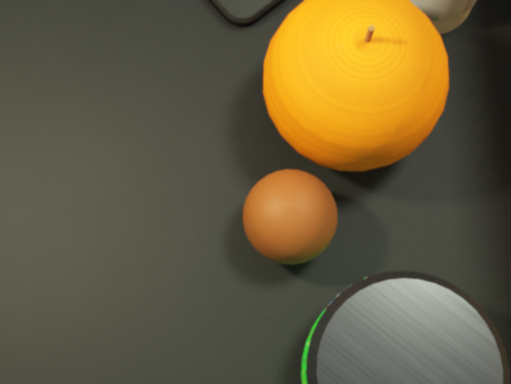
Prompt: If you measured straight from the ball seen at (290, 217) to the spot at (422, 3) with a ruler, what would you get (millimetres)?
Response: 130

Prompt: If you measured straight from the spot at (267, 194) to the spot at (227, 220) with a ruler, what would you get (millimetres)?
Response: 43

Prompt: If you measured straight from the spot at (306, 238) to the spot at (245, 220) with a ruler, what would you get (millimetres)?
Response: 30

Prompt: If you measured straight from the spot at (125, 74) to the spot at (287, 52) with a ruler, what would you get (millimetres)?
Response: 103

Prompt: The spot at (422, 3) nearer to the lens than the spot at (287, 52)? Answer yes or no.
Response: No.

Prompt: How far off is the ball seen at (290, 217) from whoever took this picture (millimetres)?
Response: 319

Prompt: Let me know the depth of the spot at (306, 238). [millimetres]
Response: 321

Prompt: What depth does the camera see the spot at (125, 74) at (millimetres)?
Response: 381

